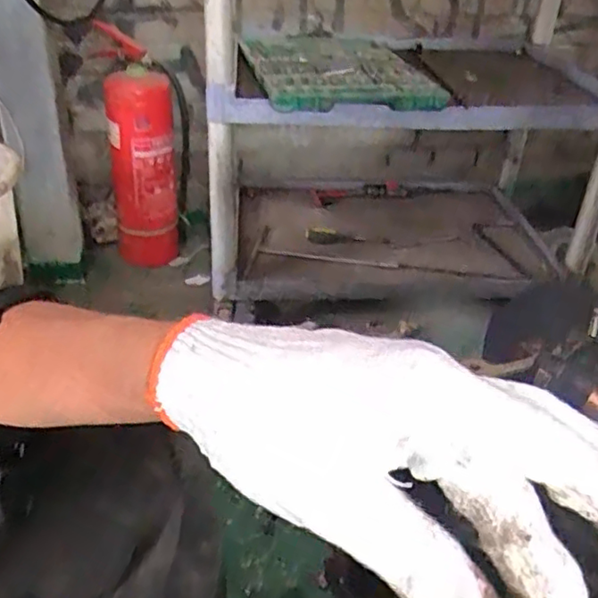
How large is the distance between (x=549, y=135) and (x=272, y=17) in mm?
823

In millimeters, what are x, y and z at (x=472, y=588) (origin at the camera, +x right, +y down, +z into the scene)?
(50, 84, 184)

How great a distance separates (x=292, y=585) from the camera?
0.776 meters

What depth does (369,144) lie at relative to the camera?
138.8 cm

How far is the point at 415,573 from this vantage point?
0.189 meters

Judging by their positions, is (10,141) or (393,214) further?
(393,214)

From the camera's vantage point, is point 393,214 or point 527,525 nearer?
point 527,525

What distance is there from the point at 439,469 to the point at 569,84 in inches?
39.02

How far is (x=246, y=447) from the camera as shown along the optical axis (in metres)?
0.206

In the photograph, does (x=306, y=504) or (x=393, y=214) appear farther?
(x=393, y=214)

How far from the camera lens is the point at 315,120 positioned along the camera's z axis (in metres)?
0.875

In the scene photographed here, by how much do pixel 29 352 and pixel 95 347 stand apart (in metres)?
0.041

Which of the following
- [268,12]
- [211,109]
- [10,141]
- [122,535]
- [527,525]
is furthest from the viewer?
[268,12]

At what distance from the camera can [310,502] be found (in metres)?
0.198

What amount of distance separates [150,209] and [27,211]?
8.92 inches

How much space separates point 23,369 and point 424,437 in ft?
0.611

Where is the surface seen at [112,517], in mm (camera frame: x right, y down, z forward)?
(-105, 123, 362)

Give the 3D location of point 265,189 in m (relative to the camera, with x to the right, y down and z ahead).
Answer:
(-0.072, -0.237, 1.332)

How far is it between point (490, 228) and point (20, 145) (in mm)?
929

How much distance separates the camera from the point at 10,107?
3.486 ft

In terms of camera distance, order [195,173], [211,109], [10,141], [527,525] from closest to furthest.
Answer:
[527,525] < [211,109] < [10,141] < [195,173]

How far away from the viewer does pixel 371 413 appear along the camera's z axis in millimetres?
193

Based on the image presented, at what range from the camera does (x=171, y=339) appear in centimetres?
23.2
